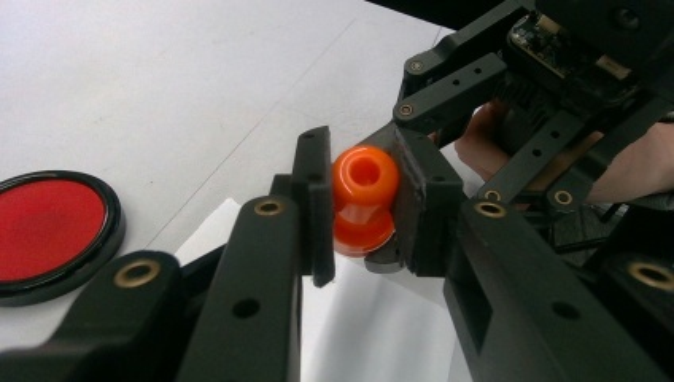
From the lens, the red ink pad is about 16.2 cm away.
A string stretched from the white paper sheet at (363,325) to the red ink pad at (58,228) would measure 15.4 cm.
